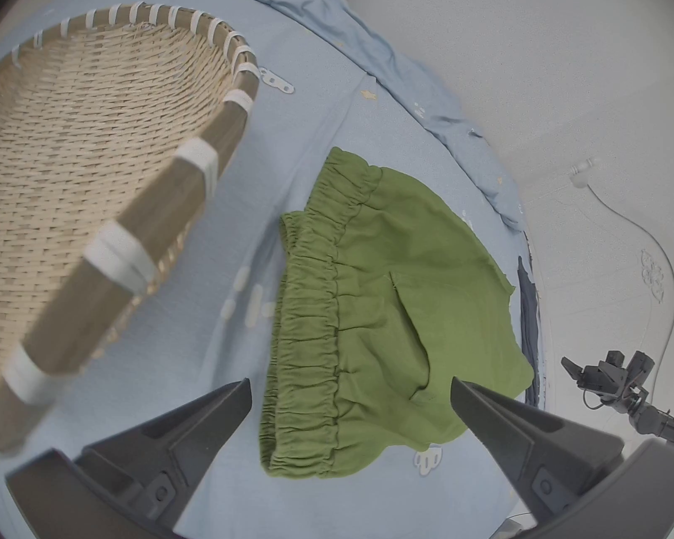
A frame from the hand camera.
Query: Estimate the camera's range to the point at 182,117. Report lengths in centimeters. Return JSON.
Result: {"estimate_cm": 10.5}
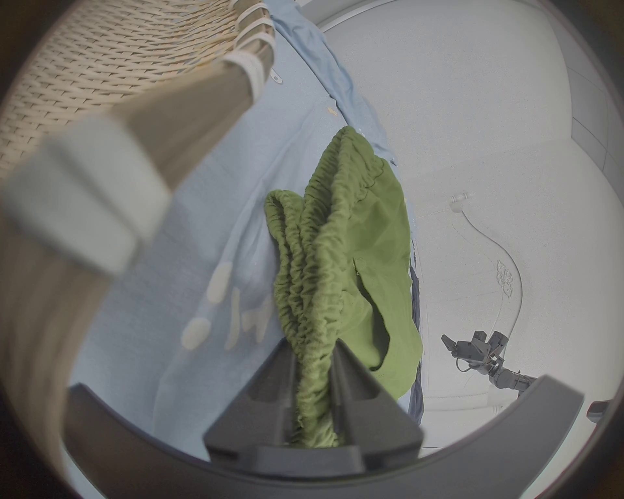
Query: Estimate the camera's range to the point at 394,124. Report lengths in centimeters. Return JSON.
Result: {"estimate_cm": 112.2}
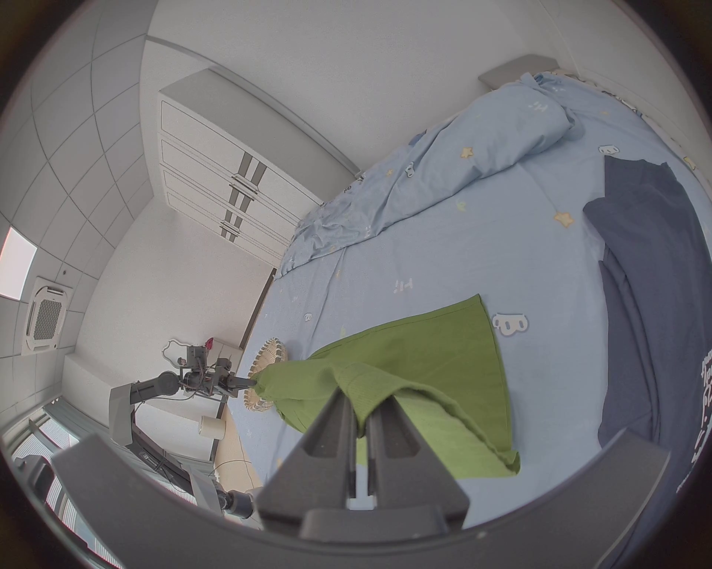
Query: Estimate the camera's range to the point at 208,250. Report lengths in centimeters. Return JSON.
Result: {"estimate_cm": 241.5}
